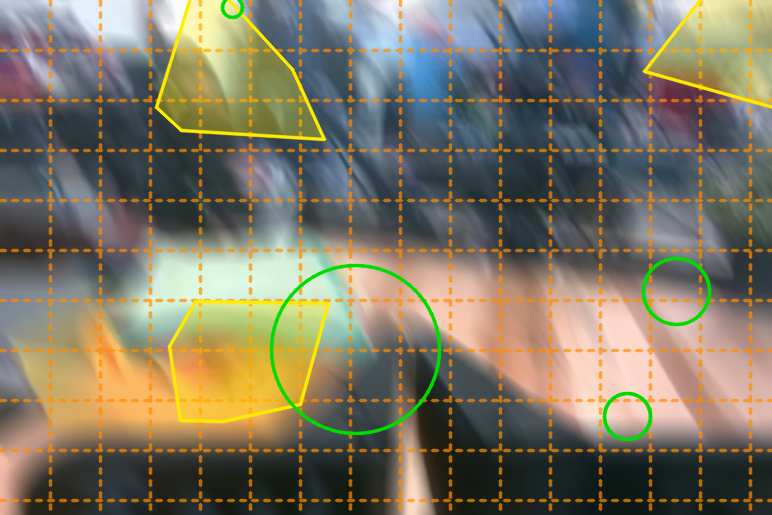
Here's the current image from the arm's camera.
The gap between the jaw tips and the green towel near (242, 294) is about 275 mm.
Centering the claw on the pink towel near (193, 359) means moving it 128 mm to the left and 123 mm down.
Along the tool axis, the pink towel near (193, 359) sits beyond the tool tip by 187 mm.
